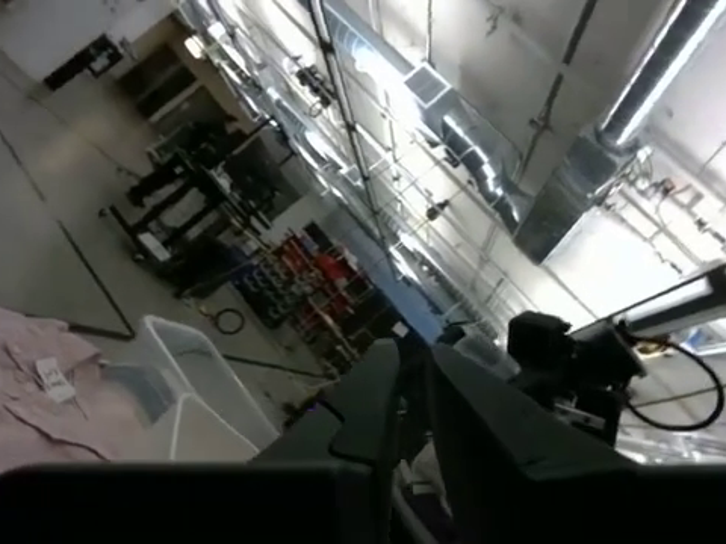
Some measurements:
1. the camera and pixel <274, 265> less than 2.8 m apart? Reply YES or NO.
NO
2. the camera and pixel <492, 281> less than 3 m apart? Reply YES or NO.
NO
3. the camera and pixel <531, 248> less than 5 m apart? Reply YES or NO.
YES
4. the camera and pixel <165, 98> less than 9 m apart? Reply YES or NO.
YES
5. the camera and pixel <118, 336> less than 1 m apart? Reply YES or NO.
NO
